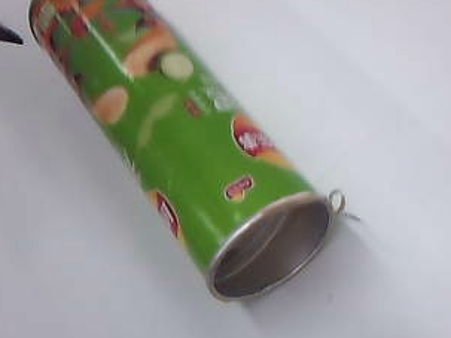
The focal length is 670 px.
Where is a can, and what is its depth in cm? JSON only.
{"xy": [228, 194], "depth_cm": 30.0}
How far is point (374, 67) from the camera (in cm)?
39.2
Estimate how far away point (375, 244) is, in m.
0.35
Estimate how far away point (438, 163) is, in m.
0.36
